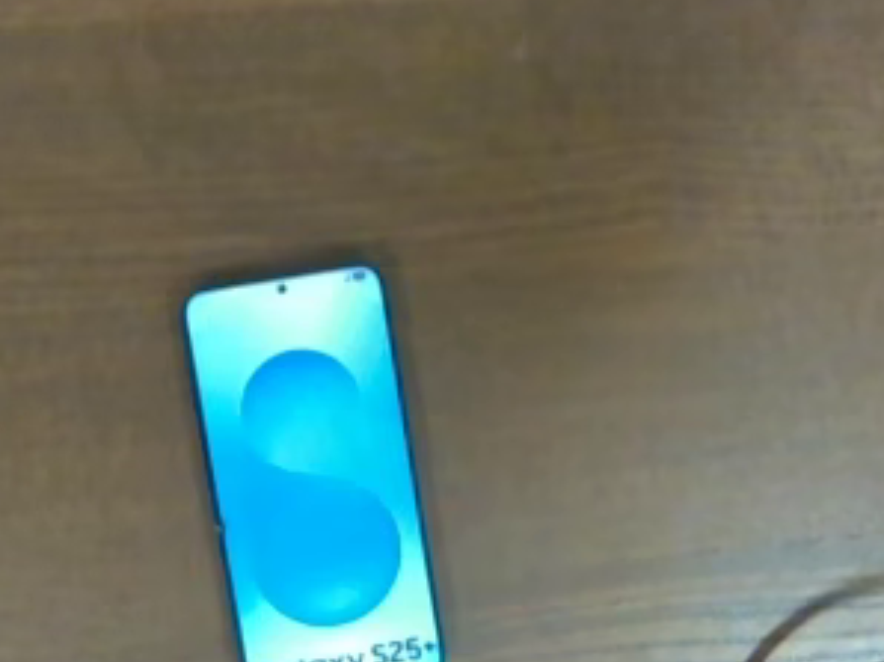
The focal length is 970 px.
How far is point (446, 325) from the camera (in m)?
0.368
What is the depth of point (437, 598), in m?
0.372
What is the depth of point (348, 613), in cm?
35.9
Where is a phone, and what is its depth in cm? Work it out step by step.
Location: (289, 336)
Opposite edges: (216, 503), (414, 469)
Span in the image = √((414 - 216)² + (503 - 469)²) = 201 px
True span ≈ 7.4 cm
Depth = focal length × true span / span in the image = 970 × 7.4 / 201 = 35.7 cm
